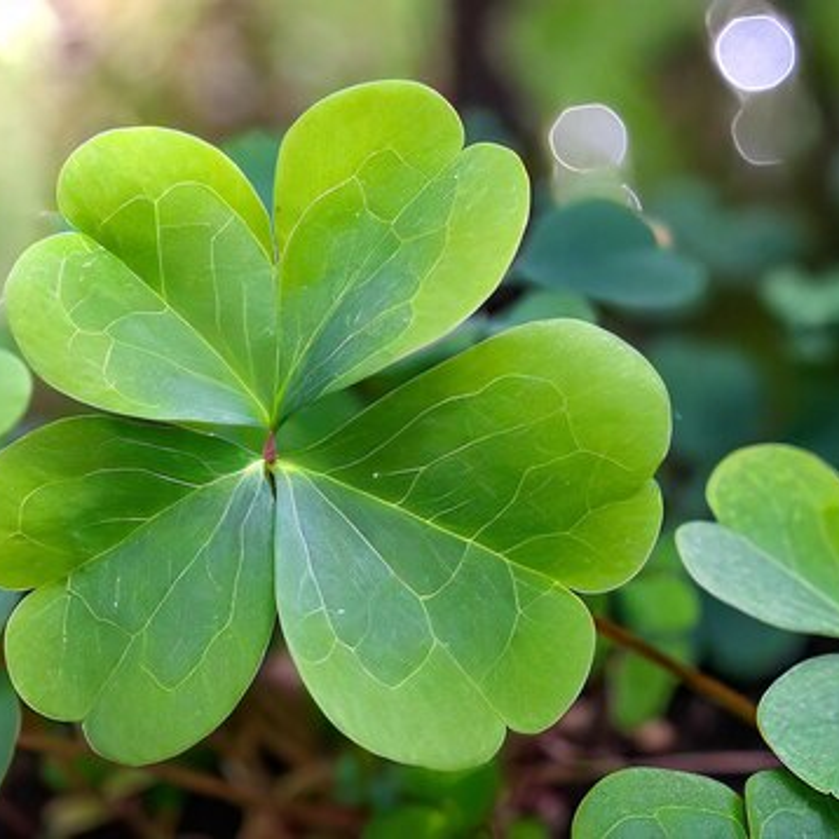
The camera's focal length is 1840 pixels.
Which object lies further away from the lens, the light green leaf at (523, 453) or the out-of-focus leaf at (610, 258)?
out-of-focus leaf
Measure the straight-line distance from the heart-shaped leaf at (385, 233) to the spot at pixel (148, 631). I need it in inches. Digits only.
1.4
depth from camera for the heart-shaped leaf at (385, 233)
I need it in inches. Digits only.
5.6
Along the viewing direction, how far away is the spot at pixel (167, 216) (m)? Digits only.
0.141
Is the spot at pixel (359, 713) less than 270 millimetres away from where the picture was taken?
yes
